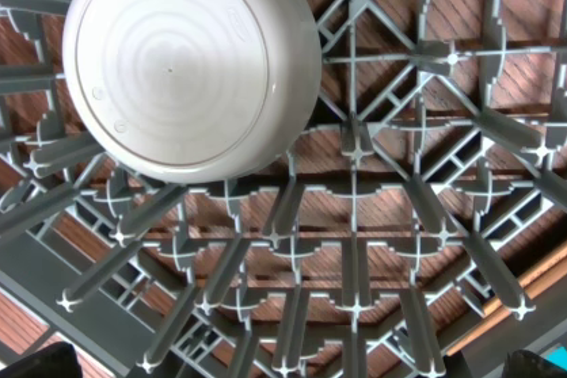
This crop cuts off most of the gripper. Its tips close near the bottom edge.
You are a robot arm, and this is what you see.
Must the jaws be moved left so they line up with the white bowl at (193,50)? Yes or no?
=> Yes
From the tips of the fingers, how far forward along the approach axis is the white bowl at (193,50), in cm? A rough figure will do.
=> The approach-axis offset between the TCP and the white bowl at (193,50) is 11 centimeters.
